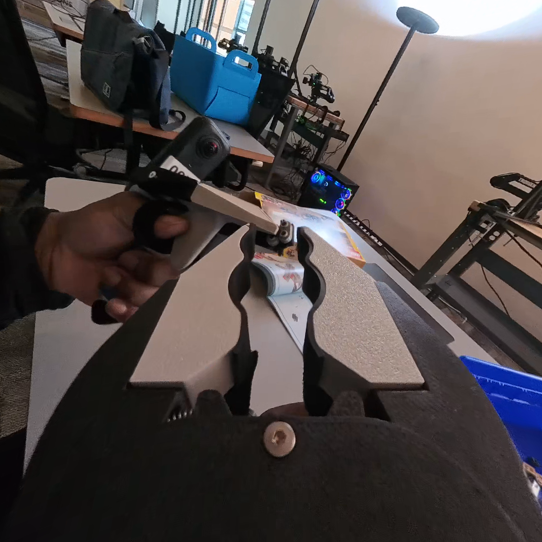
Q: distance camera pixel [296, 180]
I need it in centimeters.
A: 322.2 centimeters
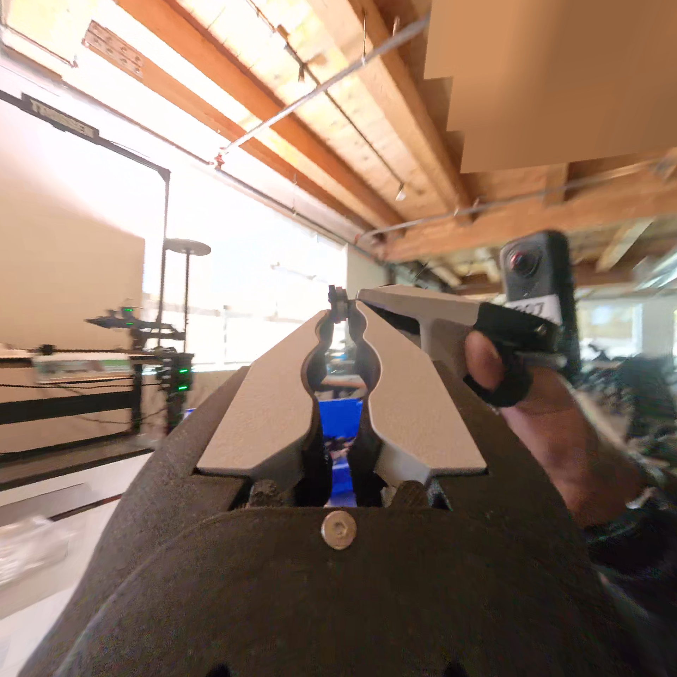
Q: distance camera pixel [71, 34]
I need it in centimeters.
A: 163.0 centimeters
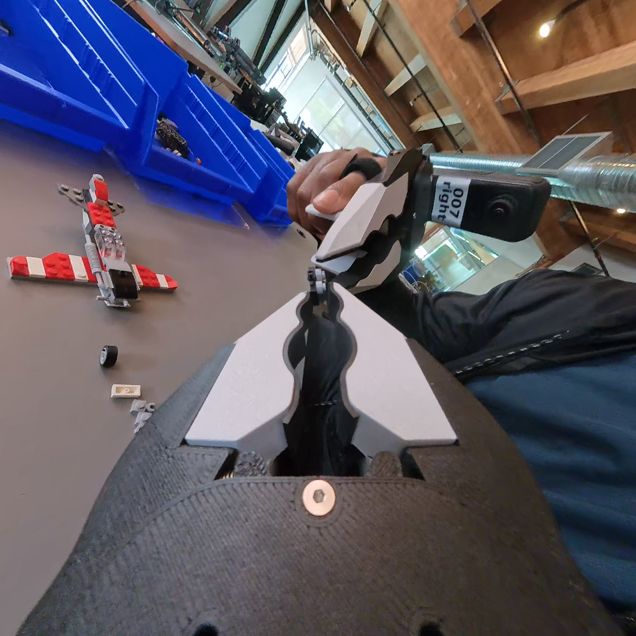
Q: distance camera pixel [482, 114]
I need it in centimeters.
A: 401.2 centimeters
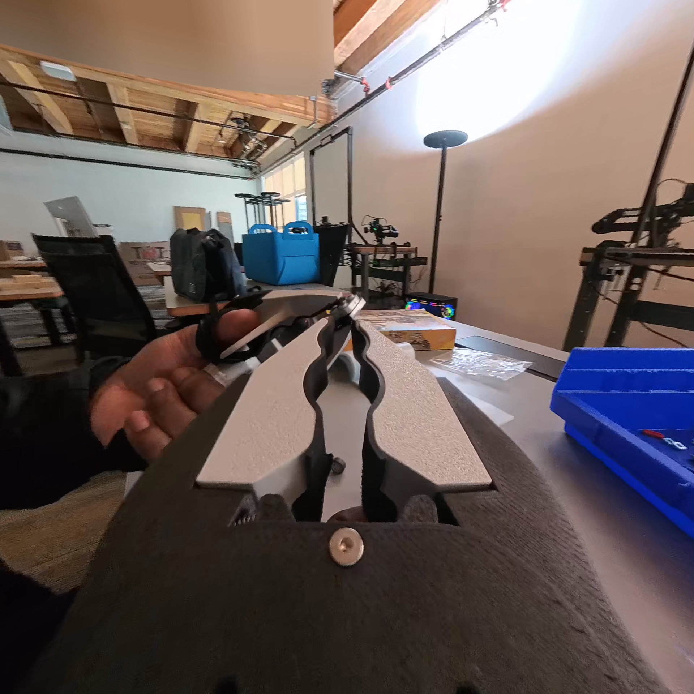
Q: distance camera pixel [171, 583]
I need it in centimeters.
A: 4.6 centimeters
